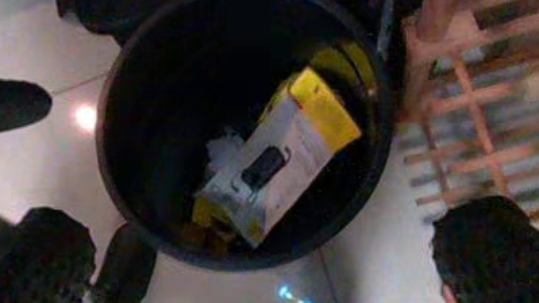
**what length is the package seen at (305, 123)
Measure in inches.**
7.3 inches.

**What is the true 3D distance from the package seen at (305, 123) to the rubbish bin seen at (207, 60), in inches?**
4.8 inches.

